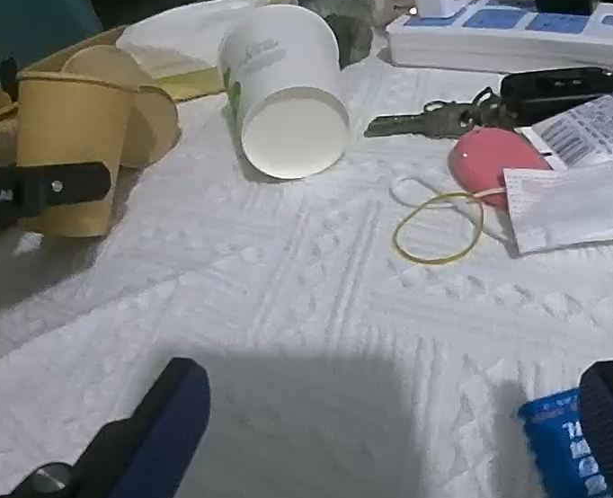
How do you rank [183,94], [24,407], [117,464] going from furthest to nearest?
[183,94]
[24,407]
[117,464]

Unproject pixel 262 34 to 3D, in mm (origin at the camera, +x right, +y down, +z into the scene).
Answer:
(-25, -112, 277)

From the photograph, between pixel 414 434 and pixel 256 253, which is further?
pixel 256 253

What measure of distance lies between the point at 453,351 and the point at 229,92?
0.182 m

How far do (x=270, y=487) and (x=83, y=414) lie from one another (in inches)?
3.49

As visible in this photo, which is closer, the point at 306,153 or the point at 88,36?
the point at 306,153

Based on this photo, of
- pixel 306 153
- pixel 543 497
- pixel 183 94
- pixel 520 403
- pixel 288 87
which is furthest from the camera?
pixel 183 94

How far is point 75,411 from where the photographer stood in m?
0.203

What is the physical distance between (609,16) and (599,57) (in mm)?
45

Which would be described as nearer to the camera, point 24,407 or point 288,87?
point 24,407

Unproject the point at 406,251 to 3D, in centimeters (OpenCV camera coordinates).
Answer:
(4.0, 0.1, 21.7)

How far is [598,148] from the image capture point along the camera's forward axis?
210 millimetres

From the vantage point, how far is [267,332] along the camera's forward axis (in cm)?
20.7

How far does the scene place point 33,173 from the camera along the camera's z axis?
21.2 centimetres

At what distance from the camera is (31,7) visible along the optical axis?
42.2 cm

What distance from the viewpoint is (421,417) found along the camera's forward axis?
0.527 ft

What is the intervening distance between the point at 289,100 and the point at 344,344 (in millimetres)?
121

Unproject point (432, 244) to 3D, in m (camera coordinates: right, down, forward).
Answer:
(0.050, -0.001, 0.216)

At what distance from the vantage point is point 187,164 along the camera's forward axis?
33.1 centimetres

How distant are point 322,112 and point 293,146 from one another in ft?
0.071

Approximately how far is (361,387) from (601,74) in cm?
21.0

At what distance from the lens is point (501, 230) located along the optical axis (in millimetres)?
209

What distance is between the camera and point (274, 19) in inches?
11.17
